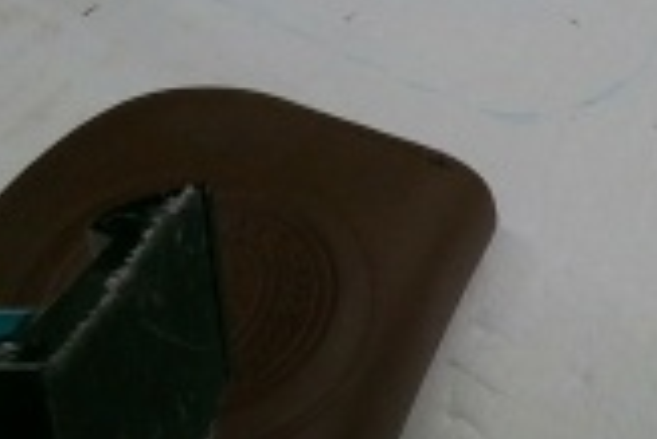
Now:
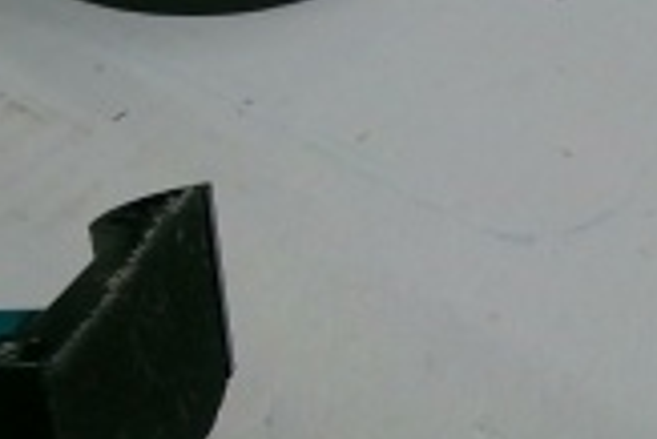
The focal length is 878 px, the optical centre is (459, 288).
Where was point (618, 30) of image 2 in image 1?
out of view
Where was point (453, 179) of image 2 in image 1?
[449, 57]
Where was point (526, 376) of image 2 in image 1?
[527, 267]
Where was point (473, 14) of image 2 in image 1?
out of view
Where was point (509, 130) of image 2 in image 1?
[511, 1]
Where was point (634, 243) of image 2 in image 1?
[649, 117]
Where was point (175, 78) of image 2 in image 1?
out of view
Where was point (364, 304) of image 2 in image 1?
hidden
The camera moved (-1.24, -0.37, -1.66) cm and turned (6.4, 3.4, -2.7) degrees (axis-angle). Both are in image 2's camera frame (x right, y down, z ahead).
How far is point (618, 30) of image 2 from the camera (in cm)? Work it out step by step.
In image 1: out of view, so can't triangulate
Estimated depth: about 31.2 cm
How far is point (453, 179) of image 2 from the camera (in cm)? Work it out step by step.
In image 1: (449, 57)
Lens distortion: small
Without the rotation = (449, 57) rotated by (-6.4, -3.4, 2.7) degrees = (406, 157)
Disparity in x = 406 - 453 = -47 px
Pixels from centre = 406 - 459 = -53 px
Depth = (focal length * move right - pixels from centre * move ahead) / disparity = (878 * (-1.24) - (-53) * (-1.66)) / (-47) = (-1088.72 - 87.98) / (-47) = -1176.7 / (-47) = 25.0 cm
